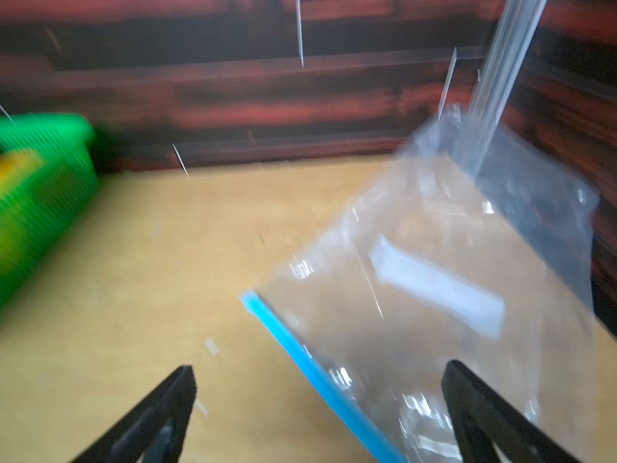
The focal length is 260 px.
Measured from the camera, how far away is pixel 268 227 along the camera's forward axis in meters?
0.352

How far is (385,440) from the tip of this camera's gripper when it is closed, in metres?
0.120

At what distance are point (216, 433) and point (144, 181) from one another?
40.6cm

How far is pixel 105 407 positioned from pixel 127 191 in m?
0.330

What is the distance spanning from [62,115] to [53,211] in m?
0.170

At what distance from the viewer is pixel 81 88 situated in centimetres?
38.4

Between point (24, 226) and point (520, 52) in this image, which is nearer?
point (24, 226)

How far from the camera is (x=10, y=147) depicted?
0.399 meters

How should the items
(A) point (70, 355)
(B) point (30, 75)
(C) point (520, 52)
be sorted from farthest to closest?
(B) point (30, 75) → (C) point (520, 52) → (A) point (70, 355)

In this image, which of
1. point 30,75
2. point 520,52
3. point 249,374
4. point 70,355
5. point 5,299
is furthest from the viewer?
point 30,75

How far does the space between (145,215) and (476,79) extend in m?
0.527

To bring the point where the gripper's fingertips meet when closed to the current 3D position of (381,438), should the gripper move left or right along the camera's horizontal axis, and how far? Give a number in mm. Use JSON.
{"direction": "right", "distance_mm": 46}

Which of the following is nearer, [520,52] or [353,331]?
[353,331]

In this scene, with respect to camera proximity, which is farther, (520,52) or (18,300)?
(520,52)

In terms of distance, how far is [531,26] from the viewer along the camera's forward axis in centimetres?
31.3

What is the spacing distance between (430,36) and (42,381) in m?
0.553

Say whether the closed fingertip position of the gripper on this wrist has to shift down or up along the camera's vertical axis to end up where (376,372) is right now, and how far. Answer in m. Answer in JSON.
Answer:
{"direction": "down", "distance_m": 0.058}

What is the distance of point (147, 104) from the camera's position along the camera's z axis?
0.401 meters

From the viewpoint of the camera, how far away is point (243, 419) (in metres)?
0.199

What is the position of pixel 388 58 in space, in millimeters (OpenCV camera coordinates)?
(114, -228, 363)

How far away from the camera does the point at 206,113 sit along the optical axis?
41.1cm

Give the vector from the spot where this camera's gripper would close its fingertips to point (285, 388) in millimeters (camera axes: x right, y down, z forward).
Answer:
(-20, 69, 116)

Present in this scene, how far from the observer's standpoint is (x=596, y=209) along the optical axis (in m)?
0.258

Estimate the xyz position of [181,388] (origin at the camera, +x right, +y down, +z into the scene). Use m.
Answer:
(-0.043, 0.050, 0.089)

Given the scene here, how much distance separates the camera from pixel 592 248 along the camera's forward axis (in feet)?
0.861

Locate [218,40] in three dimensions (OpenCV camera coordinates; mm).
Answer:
(-120, -240, 348)

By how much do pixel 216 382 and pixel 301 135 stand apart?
0.352 metres
